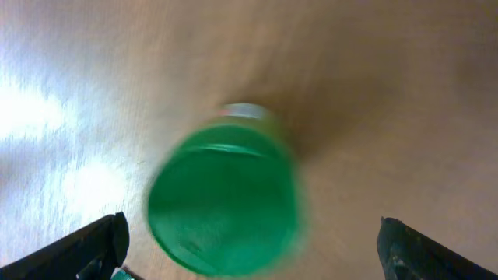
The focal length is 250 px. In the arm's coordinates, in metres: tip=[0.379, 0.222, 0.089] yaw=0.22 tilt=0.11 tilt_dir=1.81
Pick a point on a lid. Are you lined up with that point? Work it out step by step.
Lid: pixel (222, 198)
Where the gripper would land: (246, 219)
Offset right in the picture ≈ -0.009 m
Offset up in the picture ≈ 0.009 m
Picture right, in the arm's axes = (cos(yaw), sin(yaw)) = (cos(0.22), sin(0.22)) = (0.976, 0.218)
Picture up, in the arm's axes = (-sin(yaw), cos(yaw)) = (-0.218, 0.976)
Move = offset right * picture right + offset up * picture up = -0.009 * (0.976, 0.218) + 0.009 * (-0.218, 0.976) = (-0.011, 0.007) m
Goal = tip + move = (0.379, 0.222) + (-0.011, 0.007) = (0.368, 0.229) m
Length of the move = sqrt((-0.011)^2 + 0.007^2) = 0.013 m
Lined up (within 0.02 m)? 0.013 < 0.02, so yes
